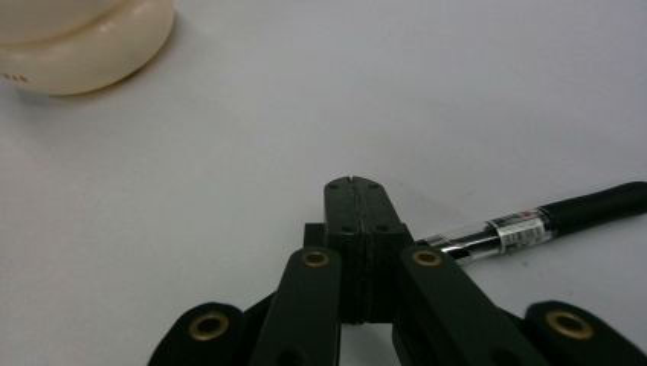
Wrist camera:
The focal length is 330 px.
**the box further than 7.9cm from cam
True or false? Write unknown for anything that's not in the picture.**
unknown

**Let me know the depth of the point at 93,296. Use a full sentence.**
From the viewpoint of this photo, the point at 93,296 is 12.4cm away.

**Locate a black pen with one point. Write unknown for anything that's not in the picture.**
534,224

